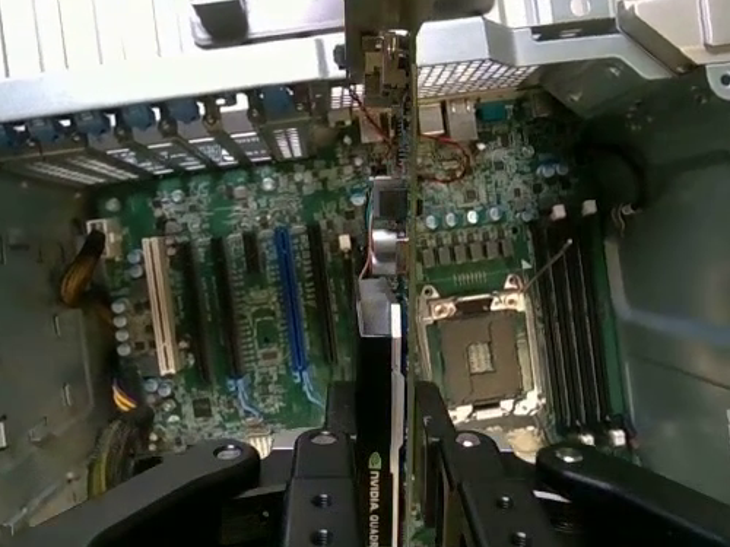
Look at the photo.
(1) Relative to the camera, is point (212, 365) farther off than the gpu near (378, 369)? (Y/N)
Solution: Y
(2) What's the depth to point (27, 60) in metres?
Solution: 0.369
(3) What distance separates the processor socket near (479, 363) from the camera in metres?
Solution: 0.377
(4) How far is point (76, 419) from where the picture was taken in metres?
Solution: 0.313
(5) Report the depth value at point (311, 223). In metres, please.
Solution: 0.367
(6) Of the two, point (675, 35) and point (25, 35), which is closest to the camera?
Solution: point (675, 35)
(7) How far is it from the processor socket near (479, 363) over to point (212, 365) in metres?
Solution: 0.171
